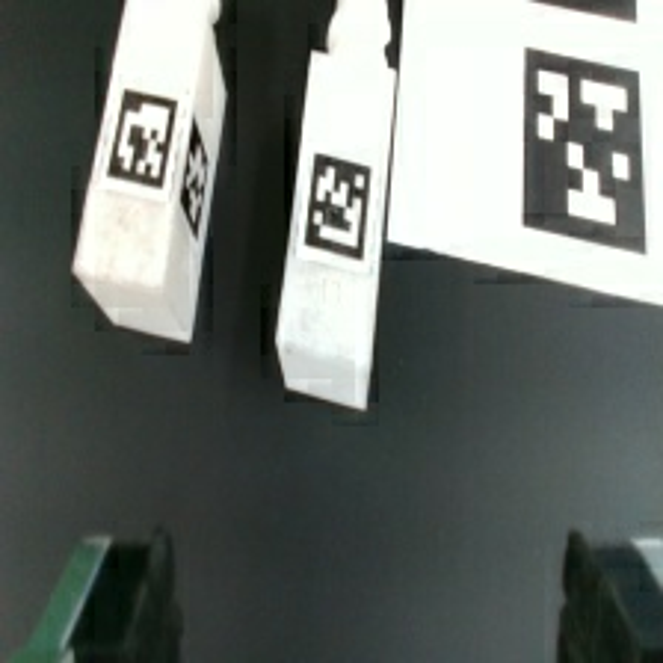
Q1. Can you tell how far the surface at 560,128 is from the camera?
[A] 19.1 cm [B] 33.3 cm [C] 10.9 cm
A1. A

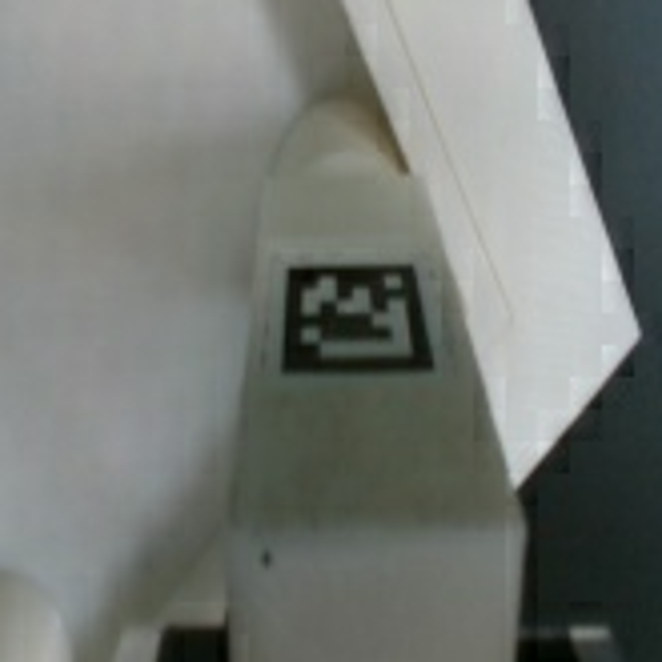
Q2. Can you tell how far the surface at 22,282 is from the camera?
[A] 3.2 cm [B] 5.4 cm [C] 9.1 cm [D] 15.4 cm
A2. D

